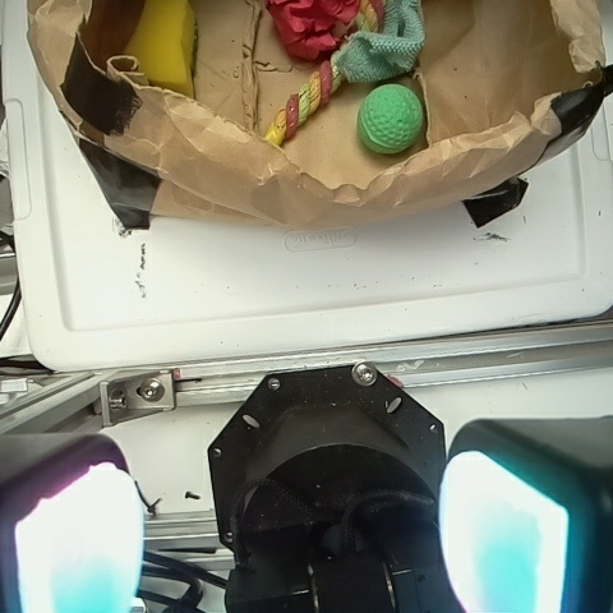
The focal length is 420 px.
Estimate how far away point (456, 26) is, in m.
0.267
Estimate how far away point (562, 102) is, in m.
0.158
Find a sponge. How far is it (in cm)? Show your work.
Position in the image: (166, 44)
Edges: (127, 46), (196, 49)
Span in pixels = √((196 − 127)² + (49 − 46)²) = 69 px
Actual span ≈ 4.2 cm
Distance from the camera = focal length × actual span / span in pixels = 420 × 4.2 / 69 = 25.6 cm
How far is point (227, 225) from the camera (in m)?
0.282
